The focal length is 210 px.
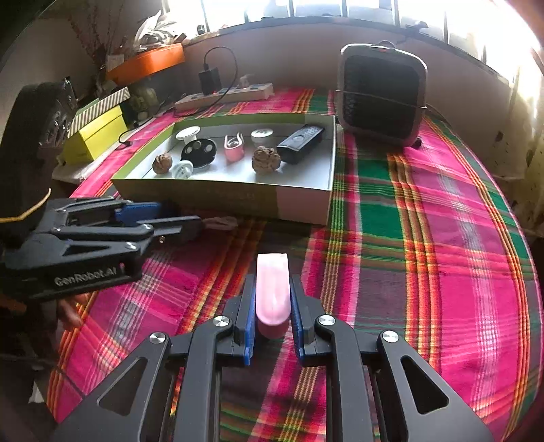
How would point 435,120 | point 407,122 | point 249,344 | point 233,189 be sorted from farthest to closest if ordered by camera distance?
point 435,120
point 407,122
point 233,189
point 249,344

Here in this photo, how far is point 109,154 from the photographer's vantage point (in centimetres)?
35.6

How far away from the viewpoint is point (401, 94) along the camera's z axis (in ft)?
0.556

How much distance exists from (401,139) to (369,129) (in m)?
0.044

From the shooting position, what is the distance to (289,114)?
9.08 inches

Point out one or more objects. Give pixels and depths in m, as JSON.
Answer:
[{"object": "box", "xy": [221, 201], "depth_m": 0.168}]

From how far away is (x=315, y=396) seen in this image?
0.084 metres

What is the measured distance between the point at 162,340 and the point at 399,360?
0.280 feet

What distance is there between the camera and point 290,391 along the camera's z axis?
0.088 metres

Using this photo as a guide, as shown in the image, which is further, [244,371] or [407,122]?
[407,122]

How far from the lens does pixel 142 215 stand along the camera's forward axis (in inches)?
5.98

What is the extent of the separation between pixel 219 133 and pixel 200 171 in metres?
0.087

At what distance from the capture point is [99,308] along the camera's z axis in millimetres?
127

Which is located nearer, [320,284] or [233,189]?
[320,284]

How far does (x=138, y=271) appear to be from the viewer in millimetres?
87

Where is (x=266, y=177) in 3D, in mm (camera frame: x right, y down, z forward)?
(-4, -50, 203)

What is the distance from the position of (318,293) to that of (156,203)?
0.149 metres

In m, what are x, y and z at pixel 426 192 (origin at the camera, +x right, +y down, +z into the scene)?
(0.162, -0.037, 0.171)
